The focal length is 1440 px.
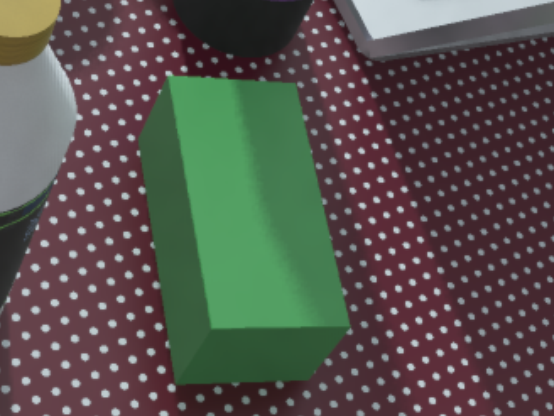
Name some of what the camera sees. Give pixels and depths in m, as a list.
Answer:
- block (238, 232): 0.531 m

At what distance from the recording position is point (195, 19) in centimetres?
62.9

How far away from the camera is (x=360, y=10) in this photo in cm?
66.1

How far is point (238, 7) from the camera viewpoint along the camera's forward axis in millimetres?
612

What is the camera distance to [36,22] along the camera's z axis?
0.397 m

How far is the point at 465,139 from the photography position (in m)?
0.658
